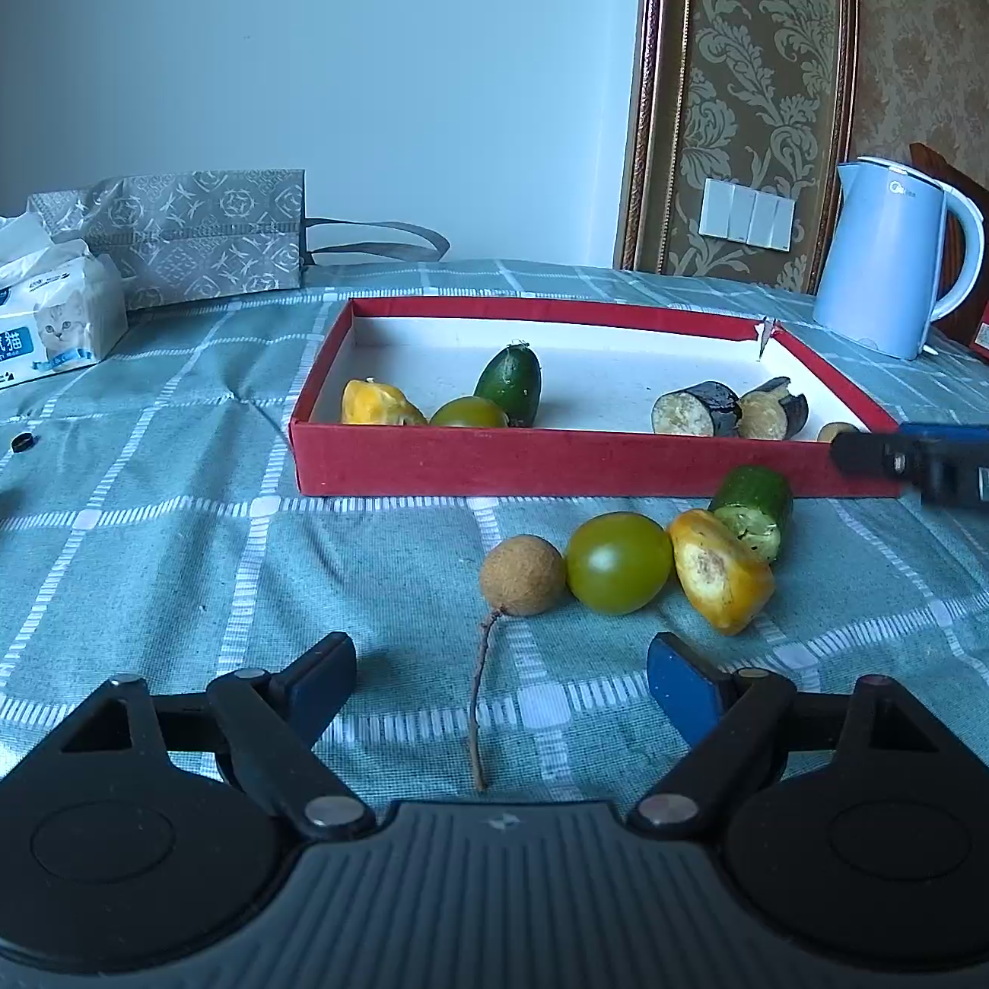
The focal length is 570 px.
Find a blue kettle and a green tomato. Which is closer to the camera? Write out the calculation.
Blue kettle: at (879, 286), depth ≈ 51.3 cm
Green tomato: at (621, 558), depth ≈ 17.1 cm
Compare the depths: 17.1 < 51.3
Closer: green tomato
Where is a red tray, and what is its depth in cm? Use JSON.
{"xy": [608, 358], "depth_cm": 37.3}
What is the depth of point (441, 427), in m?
0.21
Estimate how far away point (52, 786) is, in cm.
5.0
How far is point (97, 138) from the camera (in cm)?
52.5
